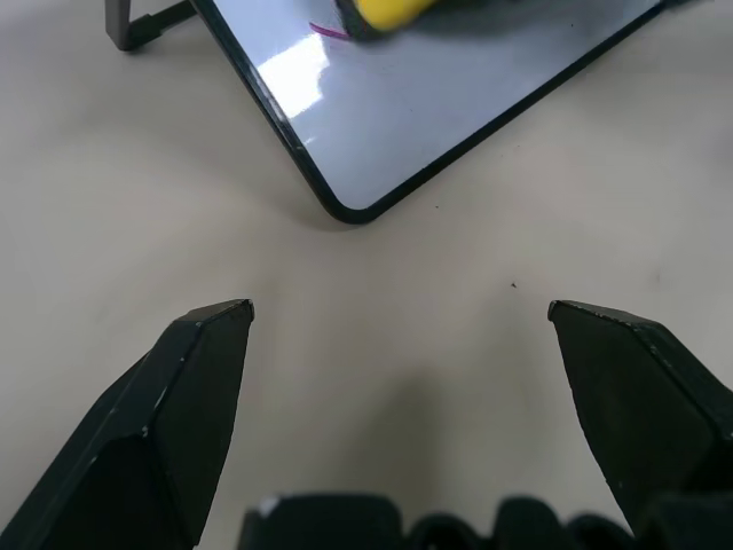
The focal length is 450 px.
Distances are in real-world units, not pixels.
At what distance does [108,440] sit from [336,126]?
12.4 centimetres

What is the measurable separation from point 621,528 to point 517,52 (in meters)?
0.19

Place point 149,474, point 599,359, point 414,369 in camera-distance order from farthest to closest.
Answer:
point 414,369 → point 599,359 → point 149,474

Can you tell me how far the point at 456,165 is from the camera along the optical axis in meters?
0.18

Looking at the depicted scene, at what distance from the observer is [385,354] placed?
13.9cm

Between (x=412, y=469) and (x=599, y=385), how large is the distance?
6.0 centimetres

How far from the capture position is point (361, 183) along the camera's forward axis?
16.0 centimetres

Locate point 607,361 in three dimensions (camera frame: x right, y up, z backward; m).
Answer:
(0.044, -0.015, -0.081)

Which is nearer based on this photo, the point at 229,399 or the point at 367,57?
the point at 229,399

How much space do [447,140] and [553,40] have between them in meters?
0.08

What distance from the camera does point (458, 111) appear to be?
0.18m

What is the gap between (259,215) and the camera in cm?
15.6

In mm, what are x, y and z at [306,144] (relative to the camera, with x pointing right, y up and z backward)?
(-20, 44, -150)

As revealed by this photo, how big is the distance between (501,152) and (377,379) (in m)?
0.11

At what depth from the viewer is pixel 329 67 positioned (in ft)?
0.50

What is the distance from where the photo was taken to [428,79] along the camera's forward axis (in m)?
0.17

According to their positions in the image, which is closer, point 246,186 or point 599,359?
point 599,359

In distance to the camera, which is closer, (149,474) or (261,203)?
(149,474)

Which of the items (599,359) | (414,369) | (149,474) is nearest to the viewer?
(149,474)

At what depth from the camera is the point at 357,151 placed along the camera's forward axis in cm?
15.9

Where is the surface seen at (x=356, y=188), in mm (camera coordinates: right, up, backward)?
(-4, 31, -159)

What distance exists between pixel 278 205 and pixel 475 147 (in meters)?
0.08

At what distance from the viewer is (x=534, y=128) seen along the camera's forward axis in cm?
18.8
